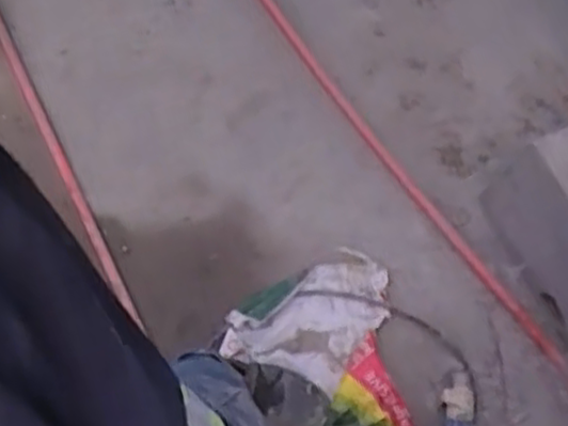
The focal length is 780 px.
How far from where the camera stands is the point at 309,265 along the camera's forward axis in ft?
4.916

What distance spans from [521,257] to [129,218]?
2.492ft

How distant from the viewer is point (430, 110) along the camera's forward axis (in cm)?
167.9

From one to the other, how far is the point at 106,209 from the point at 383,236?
1.798 feet

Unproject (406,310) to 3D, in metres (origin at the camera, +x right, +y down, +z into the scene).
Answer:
(0.230, 0.183, 1.467)

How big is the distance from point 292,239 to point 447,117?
43.6 cm

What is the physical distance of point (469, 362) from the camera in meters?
1.431

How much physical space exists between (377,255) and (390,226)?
0.320ft

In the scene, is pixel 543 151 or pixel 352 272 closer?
pixel 543 151

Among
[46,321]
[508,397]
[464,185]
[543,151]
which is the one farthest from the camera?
[464,185]

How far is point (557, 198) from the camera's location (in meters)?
1.356

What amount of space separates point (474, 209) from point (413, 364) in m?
0.371

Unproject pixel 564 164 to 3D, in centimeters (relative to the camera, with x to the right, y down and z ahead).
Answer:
(46.8, -8.0, 130.8)

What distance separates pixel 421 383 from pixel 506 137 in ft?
1.938

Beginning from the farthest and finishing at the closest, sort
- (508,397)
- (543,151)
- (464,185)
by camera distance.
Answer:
(464,185), (508,397), (543,151)

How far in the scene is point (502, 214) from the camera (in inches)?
57.13

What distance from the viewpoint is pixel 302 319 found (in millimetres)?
1443

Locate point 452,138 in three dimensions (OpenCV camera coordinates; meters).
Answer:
(0.344, -0.153, 1.600)

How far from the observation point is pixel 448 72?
5.531 ft

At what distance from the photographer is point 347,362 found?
4.610ft

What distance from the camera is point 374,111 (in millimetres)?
1640

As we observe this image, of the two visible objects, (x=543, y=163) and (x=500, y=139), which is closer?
(x=543, y=163)
